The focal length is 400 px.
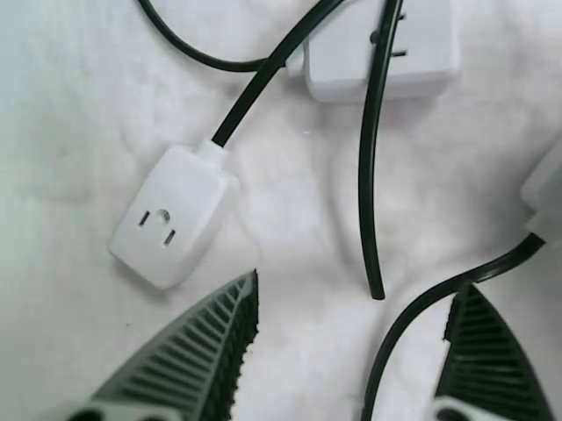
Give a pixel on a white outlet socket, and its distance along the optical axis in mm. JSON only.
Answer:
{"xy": [172, 215], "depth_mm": 127}

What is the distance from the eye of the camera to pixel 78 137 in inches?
5.85

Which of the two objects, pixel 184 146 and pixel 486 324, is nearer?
pixel 486 324

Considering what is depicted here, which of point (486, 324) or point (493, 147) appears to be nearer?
point (486, 324)

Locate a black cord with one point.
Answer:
(407,316)

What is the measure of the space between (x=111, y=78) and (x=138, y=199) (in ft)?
0.160

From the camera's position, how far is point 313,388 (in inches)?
5.59

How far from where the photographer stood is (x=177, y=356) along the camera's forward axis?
85mm

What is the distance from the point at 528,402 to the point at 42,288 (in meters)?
0.160

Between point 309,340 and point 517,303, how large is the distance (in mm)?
69

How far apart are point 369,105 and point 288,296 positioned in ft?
0.228

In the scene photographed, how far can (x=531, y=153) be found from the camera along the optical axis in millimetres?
125

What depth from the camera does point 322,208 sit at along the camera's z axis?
0.447ft

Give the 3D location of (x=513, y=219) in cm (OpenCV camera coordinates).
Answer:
(7.6, 0.4, 12.7)

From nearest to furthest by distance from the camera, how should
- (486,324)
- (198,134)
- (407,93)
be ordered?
(486,324)
(407,93)
(198,134)

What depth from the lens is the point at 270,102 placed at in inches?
5.36

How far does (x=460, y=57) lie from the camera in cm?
12.5

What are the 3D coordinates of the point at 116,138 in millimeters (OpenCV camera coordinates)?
(-57, -25, 146)

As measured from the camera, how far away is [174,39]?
0.449ft
